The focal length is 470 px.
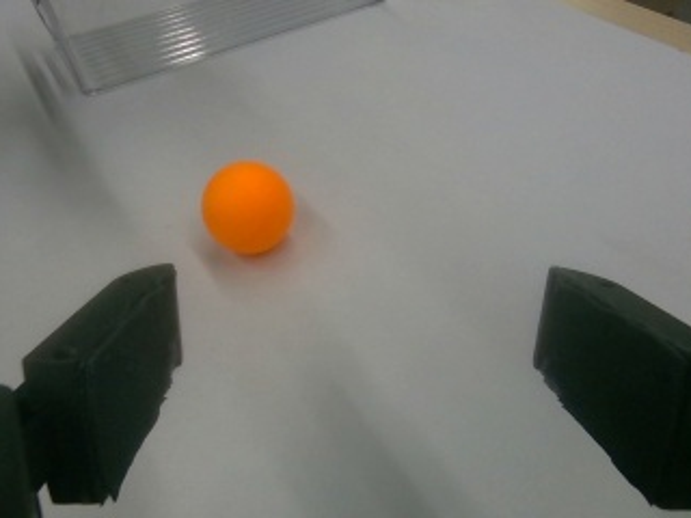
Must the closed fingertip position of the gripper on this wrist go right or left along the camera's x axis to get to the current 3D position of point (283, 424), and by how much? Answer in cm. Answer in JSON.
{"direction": "left", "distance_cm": 2.4}

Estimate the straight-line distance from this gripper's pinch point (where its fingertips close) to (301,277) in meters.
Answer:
0.100

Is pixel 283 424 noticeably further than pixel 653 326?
Yes

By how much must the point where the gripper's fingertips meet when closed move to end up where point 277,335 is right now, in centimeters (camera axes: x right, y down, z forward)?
(-2.9, 2.5, 7.9)

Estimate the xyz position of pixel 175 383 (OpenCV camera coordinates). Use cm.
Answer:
(-6.5, 4.8, 17.6)

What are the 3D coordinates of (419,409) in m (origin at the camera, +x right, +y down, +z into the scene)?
(0.027, 0.055, 0.174)

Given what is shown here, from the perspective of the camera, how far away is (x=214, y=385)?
0.578 ft

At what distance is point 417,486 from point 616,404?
3.67 inches

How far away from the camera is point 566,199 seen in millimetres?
246

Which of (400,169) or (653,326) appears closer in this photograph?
(653,326)

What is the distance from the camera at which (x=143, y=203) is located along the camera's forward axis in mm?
237

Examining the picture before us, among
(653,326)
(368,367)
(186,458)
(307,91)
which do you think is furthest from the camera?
(307,91)

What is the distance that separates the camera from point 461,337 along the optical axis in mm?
193

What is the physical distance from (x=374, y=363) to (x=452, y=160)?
13.2 centimetres

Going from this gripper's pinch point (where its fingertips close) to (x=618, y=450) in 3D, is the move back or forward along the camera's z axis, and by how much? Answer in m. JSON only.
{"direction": "back", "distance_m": 0.031}

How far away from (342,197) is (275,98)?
0.331 ft

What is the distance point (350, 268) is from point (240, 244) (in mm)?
51

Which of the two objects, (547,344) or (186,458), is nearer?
(547,344)

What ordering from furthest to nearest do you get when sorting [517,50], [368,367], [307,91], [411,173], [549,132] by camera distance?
[517,50], [307,91], [549,132], [411,173], [368,367]

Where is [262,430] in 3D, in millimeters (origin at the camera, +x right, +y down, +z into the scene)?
(-30, 62, 167)

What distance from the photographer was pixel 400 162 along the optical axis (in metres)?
0.262

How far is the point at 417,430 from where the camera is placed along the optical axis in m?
0.169

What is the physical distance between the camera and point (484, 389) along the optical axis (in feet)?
0.590

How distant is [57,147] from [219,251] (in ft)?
0.441

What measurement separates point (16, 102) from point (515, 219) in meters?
0.316

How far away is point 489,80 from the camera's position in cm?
31.6

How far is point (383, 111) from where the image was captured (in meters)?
0.292
